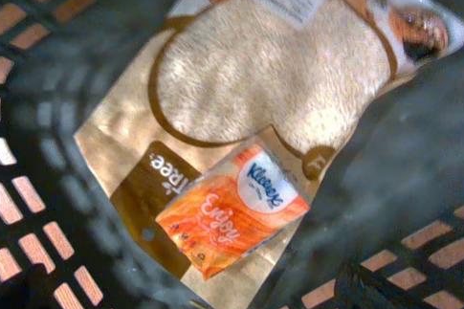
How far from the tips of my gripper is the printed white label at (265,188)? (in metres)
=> 0.084 metres
